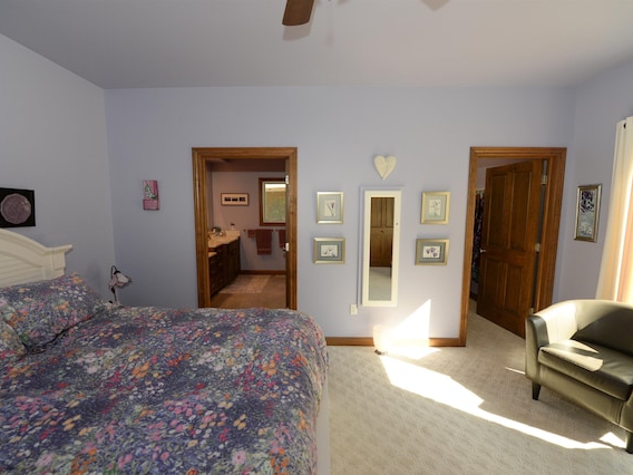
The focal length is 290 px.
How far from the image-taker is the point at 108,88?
3.00 metres

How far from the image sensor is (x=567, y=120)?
10.1 ft

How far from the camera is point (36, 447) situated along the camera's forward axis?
0.93 m

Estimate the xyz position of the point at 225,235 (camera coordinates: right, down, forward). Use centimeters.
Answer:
(-183, -3, 583)

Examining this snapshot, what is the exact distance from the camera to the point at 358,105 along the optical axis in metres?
3.03

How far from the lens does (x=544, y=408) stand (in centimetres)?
230

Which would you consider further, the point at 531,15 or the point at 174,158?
the point at 174,158

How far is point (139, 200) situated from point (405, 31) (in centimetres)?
295

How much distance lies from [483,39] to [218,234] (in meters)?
5.02

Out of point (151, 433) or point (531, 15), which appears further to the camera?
point (531, 15)

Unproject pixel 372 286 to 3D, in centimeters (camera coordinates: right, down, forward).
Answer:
(61, 53, 324)

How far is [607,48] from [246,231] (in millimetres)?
5543

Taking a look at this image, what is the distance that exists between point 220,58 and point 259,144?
33.5 inches

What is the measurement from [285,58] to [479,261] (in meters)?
3.68

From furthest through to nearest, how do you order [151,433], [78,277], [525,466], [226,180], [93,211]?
[226,180] → [93,211] → [78,277] → [525,466] → [151,433]

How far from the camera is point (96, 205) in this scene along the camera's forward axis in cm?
294

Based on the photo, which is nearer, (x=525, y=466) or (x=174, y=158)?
(x=525, y=466)

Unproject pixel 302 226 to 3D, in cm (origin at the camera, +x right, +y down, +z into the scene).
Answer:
(-16, -11, 316)

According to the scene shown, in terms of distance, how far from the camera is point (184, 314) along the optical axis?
2100 mm

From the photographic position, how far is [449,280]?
3.24 m

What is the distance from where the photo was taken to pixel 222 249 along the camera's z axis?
498cm

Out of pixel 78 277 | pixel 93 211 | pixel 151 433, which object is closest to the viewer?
pixel 151 433

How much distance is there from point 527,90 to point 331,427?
3.61 m
